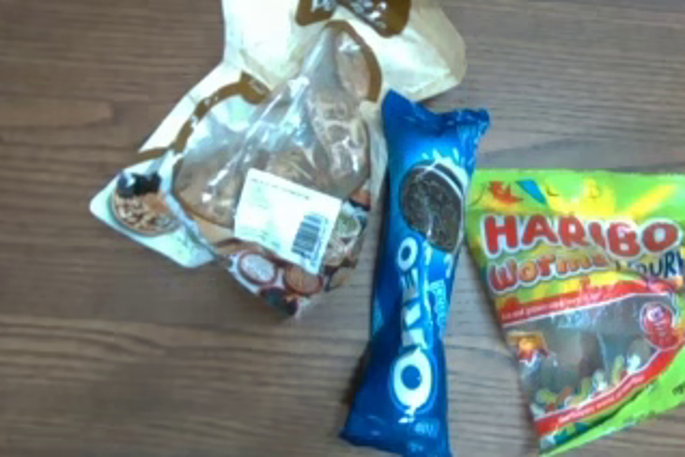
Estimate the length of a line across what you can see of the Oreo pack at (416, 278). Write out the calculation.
True size ~ 18.3 cm
Edge pixels: (395, 452), (438, 112)
Size in the image = sqrt((438 - 395)**2 + (452 - 112)**2) = 343 px
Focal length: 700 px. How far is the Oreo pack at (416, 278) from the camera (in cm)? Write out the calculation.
Depth = focal length * true size / size in the image = 700 * 18.3 / 343 = 37.3 cm
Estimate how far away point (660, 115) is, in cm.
41.7
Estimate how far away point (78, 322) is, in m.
0.39
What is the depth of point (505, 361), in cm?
40.3
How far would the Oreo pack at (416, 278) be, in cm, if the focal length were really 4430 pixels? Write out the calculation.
Depth = focal length * true size / size in the image = 4430 * 18.3 / 343 = 236.4 cm
